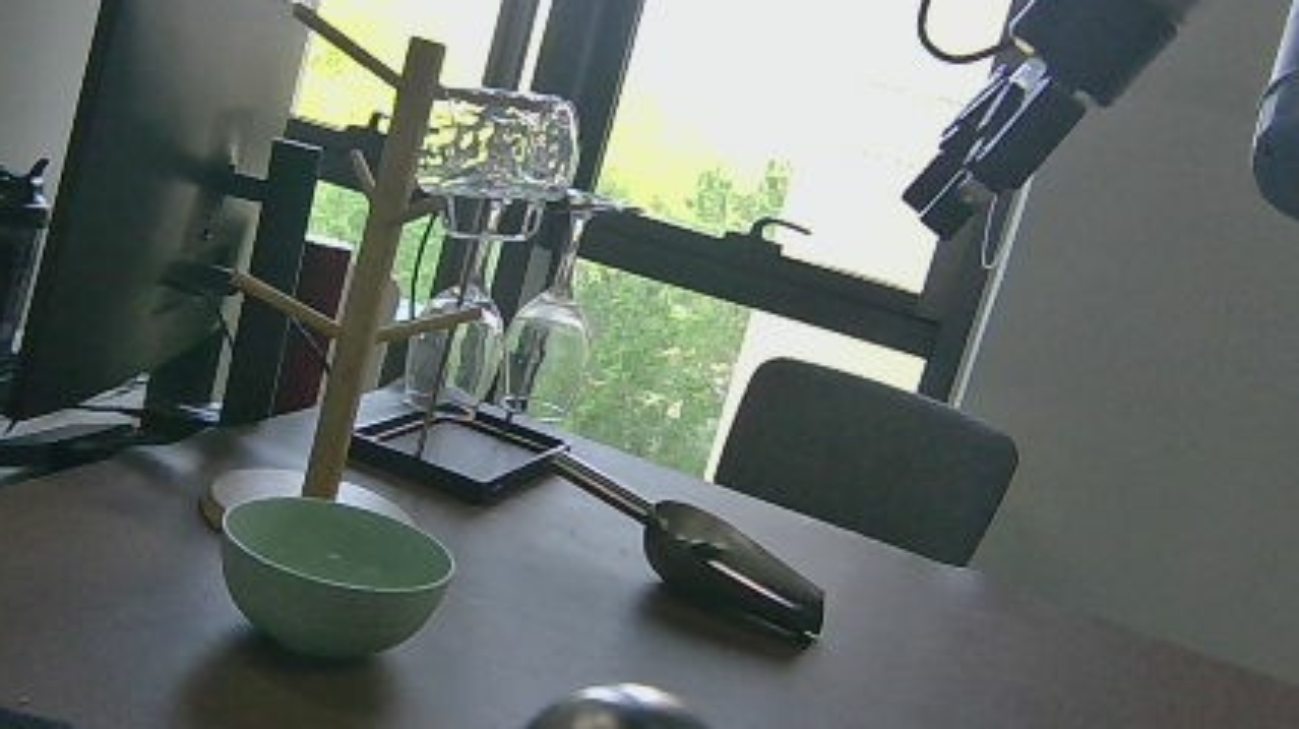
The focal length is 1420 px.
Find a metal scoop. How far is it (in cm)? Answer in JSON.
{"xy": [699, 553], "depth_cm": 101.5}
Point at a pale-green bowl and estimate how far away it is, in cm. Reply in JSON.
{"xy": [294, 590], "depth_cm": 73.7}
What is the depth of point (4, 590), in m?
0.765
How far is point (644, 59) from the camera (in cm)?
284.3
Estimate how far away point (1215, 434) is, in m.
2.187
